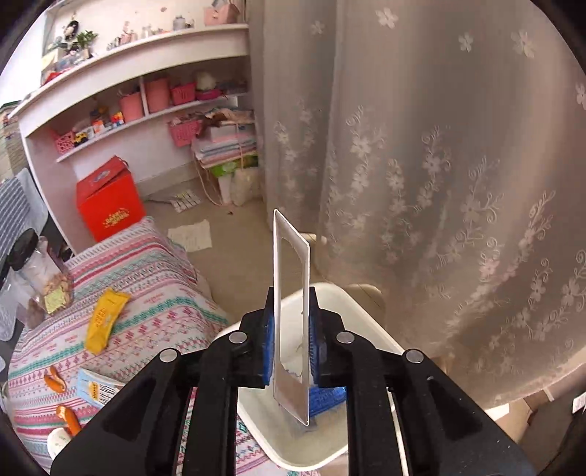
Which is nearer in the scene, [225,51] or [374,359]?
[374,359]

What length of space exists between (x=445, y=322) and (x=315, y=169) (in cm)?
51.1

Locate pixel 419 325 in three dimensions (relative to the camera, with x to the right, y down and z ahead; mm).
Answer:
(251, 172, 373)

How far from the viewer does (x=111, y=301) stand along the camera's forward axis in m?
0.287

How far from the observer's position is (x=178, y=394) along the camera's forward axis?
0.054 metres

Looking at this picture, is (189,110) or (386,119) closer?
(386,119)

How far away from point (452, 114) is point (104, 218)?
1072mm

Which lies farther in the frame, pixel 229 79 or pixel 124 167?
pixel 229 79

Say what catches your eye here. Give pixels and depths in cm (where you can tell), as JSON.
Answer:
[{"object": "white bin", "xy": [329, 432]}, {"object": "curtain", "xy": [439, 182], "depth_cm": 33.5}]

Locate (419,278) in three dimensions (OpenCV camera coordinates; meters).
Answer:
(0.242, 0.077, 0.382)

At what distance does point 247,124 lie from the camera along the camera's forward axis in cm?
79.9

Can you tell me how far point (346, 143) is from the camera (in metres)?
0.373

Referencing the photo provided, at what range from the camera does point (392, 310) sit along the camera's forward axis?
501 millimetres

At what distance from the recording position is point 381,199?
43.0 centimetres

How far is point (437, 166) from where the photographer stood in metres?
0.330

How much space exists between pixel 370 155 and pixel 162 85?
0.918 meters

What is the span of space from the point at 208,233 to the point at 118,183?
421mm

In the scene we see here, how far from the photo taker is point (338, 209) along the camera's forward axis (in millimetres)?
470
